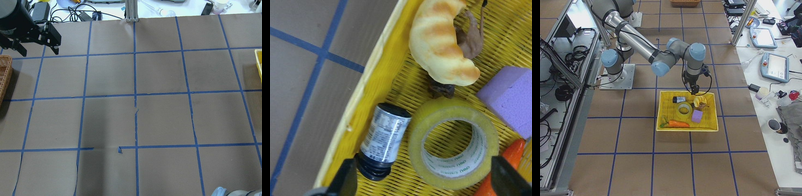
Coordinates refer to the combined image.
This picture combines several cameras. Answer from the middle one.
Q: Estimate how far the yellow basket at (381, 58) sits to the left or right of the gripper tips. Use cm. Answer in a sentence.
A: The side-to-side move that centers the gripper on the yellow basket at (381, 58) is 3.9 centimetres to the left.
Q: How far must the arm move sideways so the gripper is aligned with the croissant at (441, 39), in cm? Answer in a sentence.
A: Measured left/right from the fingertips, the croissant at (441, 39) sits 2.4 centimetres to the right.
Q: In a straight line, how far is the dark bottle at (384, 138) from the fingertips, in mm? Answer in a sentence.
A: The dark bottle at (384, 138) lies roughly 113 millimetres from the fingertips.
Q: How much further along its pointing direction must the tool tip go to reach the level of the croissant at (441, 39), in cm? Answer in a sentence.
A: The approach-axis offset between the TCP and the croissant at (441, 39) is 7.9 centimetres.
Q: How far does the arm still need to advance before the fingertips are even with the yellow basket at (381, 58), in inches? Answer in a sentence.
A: The fingertips would come level with the yellow basket at (381, 58) after a forward move of 3.5 inches.
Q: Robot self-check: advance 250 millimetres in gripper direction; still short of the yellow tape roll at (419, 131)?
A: no
